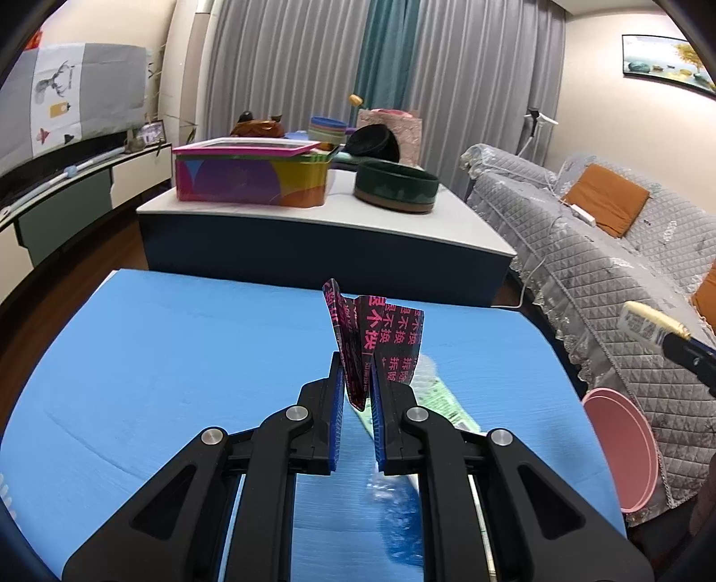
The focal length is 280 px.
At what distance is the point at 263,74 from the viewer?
4.961ft

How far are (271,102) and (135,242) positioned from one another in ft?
4.654

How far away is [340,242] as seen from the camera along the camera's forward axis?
0.350 metres

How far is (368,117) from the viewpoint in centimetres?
73.8

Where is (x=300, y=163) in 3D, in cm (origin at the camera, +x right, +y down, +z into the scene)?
(-7.6, -16.6, 32.5)

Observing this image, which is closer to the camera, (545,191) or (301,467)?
(301,467)

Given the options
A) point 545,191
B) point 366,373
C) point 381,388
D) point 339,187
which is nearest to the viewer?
point 381,388

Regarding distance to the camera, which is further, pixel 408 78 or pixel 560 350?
pixel 408 78

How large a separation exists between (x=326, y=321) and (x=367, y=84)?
1.996m

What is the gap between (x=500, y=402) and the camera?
26.2 centimetres

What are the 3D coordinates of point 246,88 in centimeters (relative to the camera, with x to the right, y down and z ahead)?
(-86.3, -156.2, 156.3)

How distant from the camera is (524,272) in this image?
100.9cm

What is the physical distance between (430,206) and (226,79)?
2193 millimetres

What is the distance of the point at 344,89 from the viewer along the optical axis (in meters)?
1.635

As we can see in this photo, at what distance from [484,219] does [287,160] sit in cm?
135.7

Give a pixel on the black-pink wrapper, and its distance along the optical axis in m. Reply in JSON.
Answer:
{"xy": [380, 340], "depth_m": 0.119}

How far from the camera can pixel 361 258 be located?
363 millimetres

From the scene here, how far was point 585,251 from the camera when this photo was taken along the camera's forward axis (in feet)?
2.193
